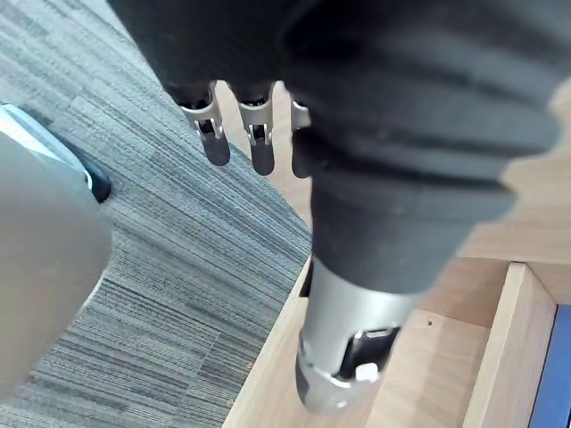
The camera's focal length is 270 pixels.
Query: Is the spot at pixel (194, 56) or is the spot at pixel (230, 297) the farther one from the camera?
Result: The spot at pixel (230, 297)
Query: Is the spot at pixel (470, 356) or is the spot at pixel (121, 396) the farther one from the camera?
Result: The spot at pixel (470, 356)
Query: Is the spot at pixel (470, 336) or is the spot at pixel (62, 15) the farther one from the camera?
Result: The spot at pixel (470, 336)
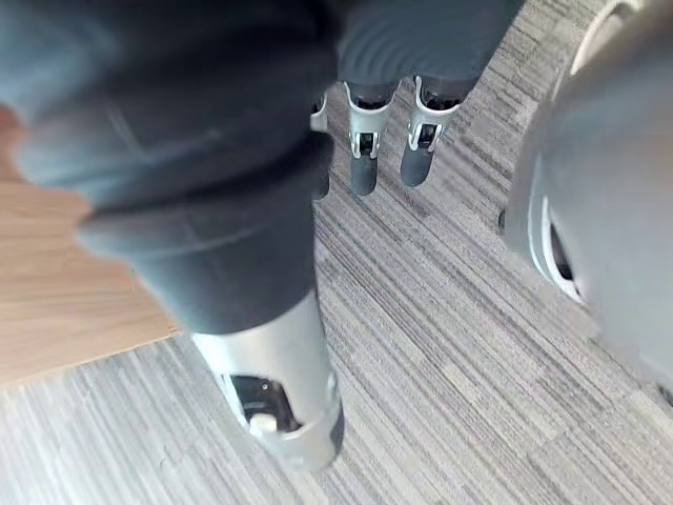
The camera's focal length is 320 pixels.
Query: Is the spot at pixel (653, 249) or is the spot at pixel (420, 195) the farther one from the camera?
Result: The spot at pixel (420, 195)
Query: Is the spot at pixel (197, 475) or is the spot at pixel (478, 389) the farther one from the camera?
Result: The spot at pixel (197, 475)
Query: Is the spot at pixel (68, 411) or is the spot at pixel (372, 297) the farther one from the camera?
Result: The spot at pixel (68, 411)
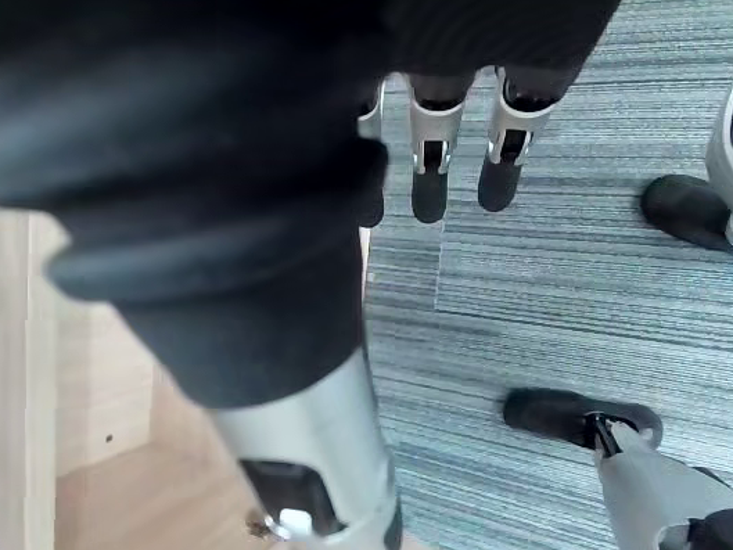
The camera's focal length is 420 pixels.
Query: Is the spot at pixel (21, 43) or is the spot at pixel (646, 118) the farther one from the camera?
Result: The spot at pixel (646, 118)
Query: Is the spot at pixel (27, 499) or is the spot at pixel (538, 444) the farther one from the camera?
Result: The spot at pixel (538, 444)
